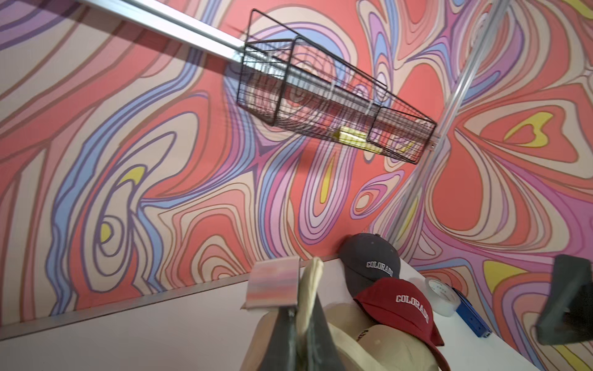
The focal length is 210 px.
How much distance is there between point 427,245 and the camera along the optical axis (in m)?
0.82

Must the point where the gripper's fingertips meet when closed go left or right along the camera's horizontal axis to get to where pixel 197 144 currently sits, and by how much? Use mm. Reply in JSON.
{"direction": "left", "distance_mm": 182}

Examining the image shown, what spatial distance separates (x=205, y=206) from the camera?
42.6 centimetres

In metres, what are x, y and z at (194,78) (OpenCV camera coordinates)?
(-0.169, -0.160, 0.339)

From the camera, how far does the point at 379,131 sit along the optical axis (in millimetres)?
641

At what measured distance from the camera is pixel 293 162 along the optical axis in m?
0.52

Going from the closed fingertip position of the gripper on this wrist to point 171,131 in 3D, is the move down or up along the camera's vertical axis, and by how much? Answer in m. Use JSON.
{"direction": "up", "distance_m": 0.130}

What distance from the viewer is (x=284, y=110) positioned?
45.1 cm

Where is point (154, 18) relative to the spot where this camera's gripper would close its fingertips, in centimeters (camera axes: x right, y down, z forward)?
(-18.4, -24.8, 17.1)

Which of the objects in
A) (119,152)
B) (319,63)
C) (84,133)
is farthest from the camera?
(319,63)

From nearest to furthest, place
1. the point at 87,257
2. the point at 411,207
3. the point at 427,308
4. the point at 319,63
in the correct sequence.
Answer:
the point at 87,257, the point at 319,63, the point at 427,308, the point at 411,207

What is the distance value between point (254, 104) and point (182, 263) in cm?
34.8

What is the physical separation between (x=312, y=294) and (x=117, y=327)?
0.45m

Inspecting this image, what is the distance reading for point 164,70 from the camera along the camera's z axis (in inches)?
12.34

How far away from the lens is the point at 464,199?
733 mm

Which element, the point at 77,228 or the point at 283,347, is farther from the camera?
the point at 77,228

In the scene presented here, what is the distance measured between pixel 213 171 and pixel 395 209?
2.486 feet

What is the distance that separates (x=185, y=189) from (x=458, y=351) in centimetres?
72.1

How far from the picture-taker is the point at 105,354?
0.31m

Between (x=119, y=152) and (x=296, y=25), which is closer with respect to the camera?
(x=119, y=152)

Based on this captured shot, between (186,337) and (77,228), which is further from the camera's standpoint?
(186,337)

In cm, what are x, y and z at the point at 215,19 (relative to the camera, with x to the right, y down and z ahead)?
(-13.0, -24.1, 32.7)

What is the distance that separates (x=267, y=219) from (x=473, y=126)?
2.506 ft

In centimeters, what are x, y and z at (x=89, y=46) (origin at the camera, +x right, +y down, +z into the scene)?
(-26.3, -16.0, 26.2)

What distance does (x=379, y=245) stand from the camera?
0.64 metres

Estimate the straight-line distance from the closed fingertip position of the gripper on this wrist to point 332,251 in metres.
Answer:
0.68

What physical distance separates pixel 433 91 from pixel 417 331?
2.216 feet
